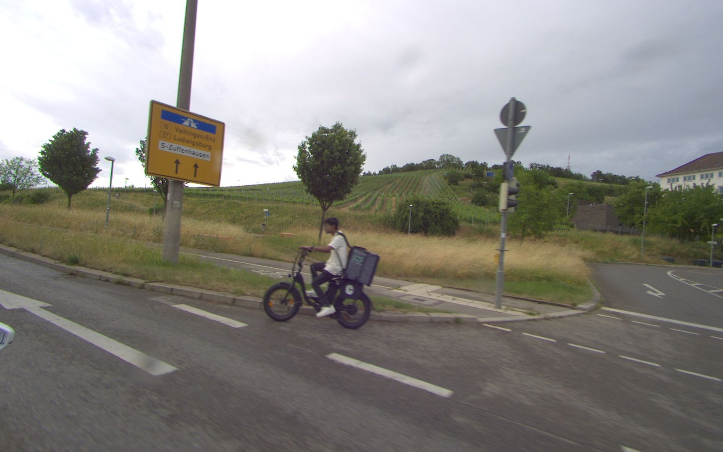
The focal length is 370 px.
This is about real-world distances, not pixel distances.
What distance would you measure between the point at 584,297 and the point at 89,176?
36439 millimetres

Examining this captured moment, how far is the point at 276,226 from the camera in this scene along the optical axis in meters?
43.9

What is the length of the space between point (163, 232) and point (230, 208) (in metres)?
37.0

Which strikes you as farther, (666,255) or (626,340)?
(666,255)

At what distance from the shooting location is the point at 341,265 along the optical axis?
571cm

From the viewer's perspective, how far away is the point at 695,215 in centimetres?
3897

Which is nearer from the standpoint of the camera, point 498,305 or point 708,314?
point 498,305

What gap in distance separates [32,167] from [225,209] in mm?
21536

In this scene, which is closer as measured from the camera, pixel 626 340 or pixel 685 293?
pixel 626 340

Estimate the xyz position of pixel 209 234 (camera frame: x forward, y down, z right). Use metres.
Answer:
(18.78, -0.08, -7.79)

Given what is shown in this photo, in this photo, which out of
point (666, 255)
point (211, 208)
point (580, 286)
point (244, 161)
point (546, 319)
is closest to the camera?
point (546, 319)

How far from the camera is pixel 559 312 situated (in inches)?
347

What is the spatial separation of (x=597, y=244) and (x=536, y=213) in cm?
1889

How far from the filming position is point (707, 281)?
21489 mm

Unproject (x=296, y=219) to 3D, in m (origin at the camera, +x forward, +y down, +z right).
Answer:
(45.90, -2.03, -8.23)

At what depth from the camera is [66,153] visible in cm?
2974

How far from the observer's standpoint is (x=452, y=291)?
1026 centimetres

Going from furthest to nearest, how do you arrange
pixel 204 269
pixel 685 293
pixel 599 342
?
pixel 685 293
pixel 204 269
pixel 599 342

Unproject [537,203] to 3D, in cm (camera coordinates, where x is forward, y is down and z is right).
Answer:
(2808, -236, 1320)

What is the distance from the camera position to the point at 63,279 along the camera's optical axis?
702 centimetres

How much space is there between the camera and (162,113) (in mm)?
9386

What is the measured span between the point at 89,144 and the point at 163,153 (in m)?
29.3

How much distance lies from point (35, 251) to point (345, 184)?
11.5m
